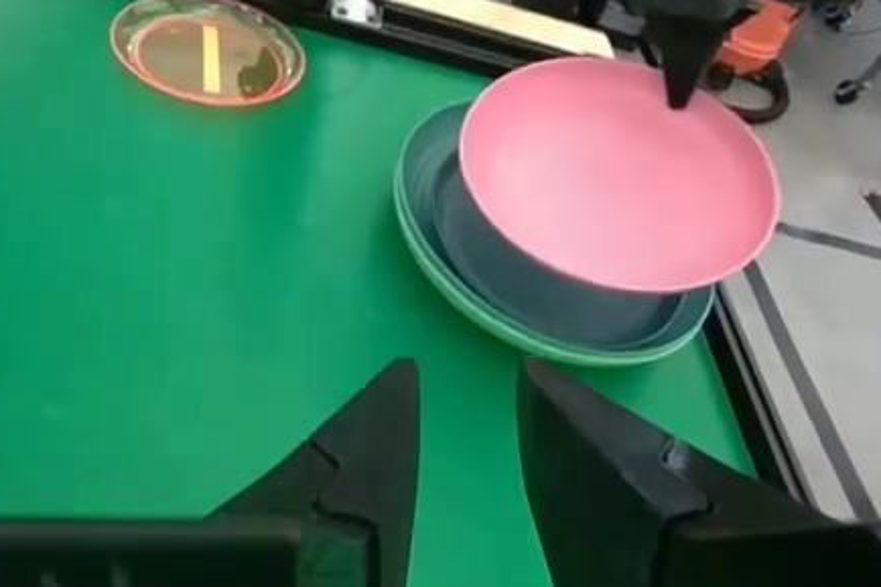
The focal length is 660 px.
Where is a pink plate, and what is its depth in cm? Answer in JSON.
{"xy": [622, 183], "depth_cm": 43.7}
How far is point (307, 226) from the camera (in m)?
0.465
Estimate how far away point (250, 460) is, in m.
0.341
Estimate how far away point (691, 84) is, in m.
0.444
